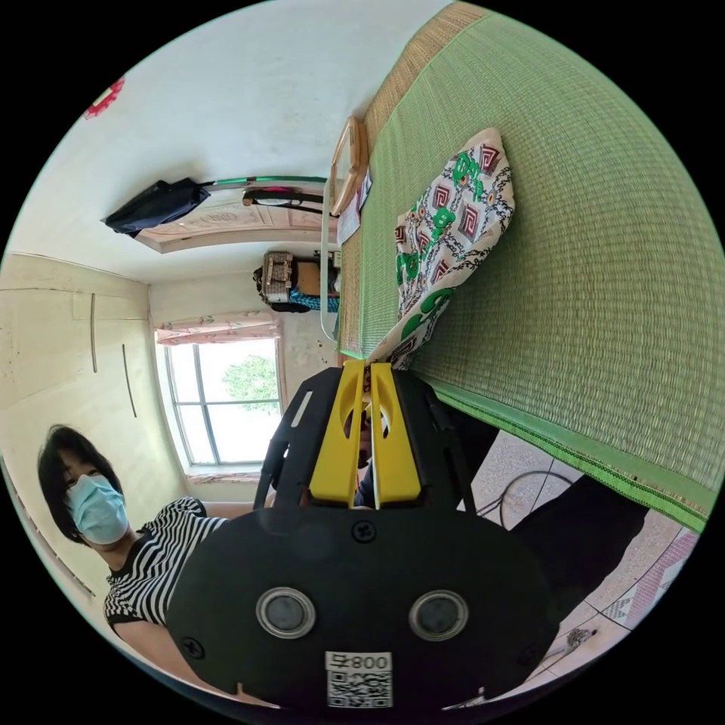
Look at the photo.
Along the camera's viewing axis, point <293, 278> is 232.0 centimeters out.
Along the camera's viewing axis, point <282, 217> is 151.8 centimeters out.
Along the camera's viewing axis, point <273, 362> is 317.0 centimeters out.
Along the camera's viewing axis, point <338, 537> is 4.3 centimeters out.
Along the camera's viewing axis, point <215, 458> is 322.6 centimeters out.
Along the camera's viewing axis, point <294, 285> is 234.8 centimeters out.
